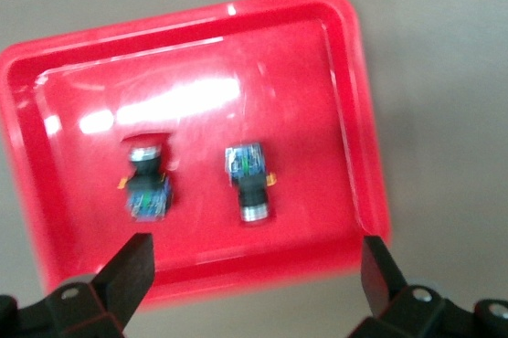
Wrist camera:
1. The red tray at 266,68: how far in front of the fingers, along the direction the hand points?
approximately 19.1 cm
